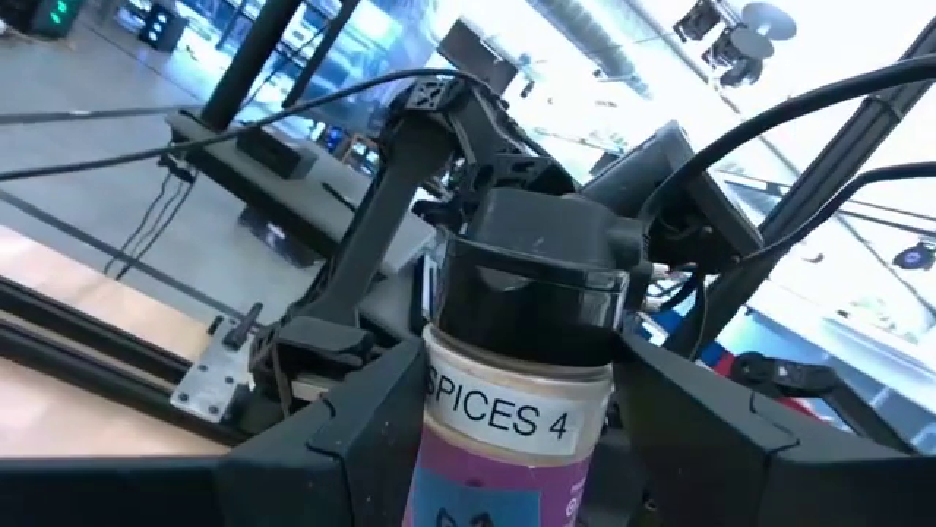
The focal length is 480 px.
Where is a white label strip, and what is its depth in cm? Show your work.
Location: (528, 423)
Endpoints: (428, 393), (581, 432)
Apparent span = sqrt((581 - 428)^2 + (432 - 393)^2) = 158 px
True span ≈ 3.3 cm
Distance = focal length * true span / apparent span = 480 * 3.3 / 158 = 10.0 cm
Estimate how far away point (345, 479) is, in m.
0.06
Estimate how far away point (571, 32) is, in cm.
397.2
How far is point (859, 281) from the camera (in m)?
3.38
